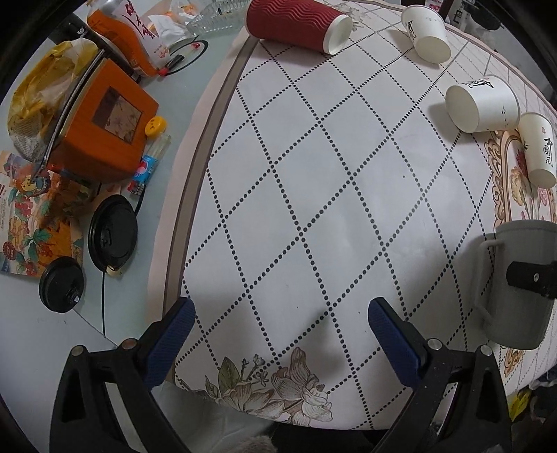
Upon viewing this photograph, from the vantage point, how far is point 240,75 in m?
0.200

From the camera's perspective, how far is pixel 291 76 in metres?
0.188

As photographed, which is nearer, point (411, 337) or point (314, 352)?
point (411, 337)

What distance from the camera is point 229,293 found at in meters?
0.171

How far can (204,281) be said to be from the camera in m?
0.176

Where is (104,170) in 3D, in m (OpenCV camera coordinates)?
(-0.205, -0.077, 0.177)

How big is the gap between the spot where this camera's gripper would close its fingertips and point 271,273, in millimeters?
38

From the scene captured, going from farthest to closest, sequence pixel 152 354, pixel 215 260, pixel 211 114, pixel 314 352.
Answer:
pixel 211 114 > pixel 215 260 > pixel 314 352 > pixel 152 354

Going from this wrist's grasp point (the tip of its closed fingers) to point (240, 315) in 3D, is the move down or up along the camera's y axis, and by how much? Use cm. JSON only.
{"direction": "down", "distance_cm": 3.1}

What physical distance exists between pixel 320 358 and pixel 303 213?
119 millimetres

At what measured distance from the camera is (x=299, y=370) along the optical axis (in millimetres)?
153

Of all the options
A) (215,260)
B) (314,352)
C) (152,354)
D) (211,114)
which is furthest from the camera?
(211,114)

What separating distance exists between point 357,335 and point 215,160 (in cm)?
19.9

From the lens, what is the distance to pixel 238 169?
18.3 cm

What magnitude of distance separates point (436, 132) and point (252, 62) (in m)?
0.227

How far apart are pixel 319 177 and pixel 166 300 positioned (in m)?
0.181

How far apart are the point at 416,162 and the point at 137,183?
0.944 ft

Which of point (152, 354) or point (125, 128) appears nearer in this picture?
point (152, 354)

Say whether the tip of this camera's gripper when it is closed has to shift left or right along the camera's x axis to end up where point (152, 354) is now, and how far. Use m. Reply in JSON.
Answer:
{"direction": "left", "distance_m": 0.049}

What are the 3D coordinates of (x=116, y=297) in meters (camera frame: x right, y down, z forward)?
(-0.203, 0.076, 0.201)

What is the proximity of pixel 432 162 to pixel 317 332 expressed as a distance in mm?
184

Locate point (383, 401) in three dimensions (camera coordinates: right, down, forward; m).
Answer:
(0.094, 0.151, 0.134)

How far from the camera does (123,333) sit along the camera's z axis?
7.64 inches

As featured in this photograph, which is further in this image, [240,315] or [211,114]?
[211,114]

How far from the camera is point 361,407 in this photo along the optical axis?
137 millimetres

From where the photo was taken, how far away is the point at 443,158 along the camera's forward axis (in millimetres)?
151

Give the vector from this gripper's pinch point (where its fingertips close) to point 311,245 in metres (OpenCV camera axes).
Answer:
(0.024, -0.028, 0.034)
